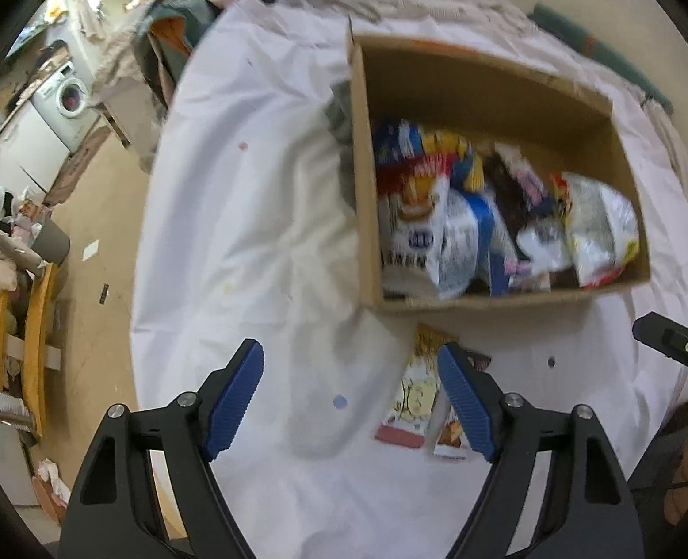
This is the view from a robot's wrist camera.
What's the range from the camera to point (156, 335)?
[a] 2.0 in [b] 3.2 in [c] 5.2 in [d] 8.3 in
d
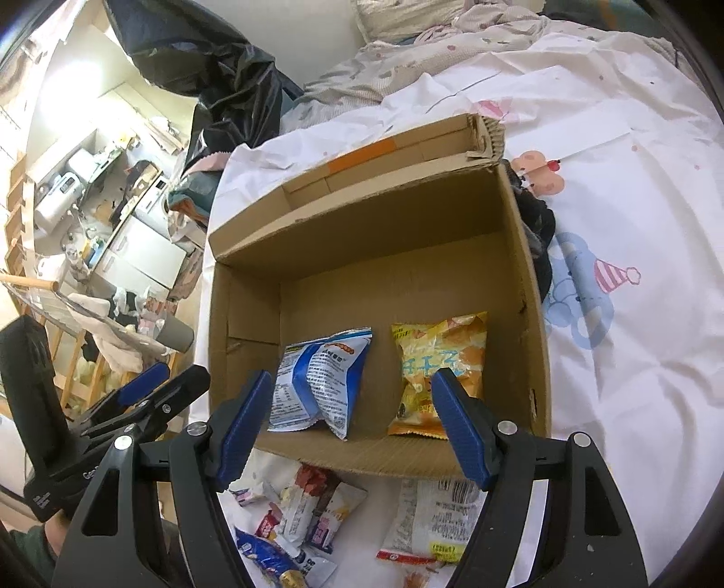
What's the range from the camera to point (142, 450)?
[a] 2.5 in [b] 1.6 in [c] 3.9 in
a
